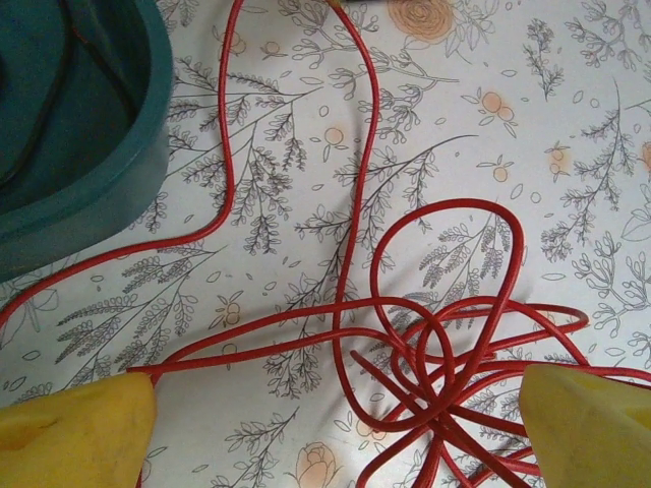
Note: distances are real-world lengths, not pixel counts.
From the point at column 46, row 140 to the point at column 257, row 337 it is 4.6 inches.
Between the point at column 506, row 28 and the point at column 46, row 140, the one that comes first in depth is the point at column 46, row 140.
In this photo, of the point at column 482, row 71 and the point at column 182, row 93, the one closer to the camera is the point at column 182, row 93.
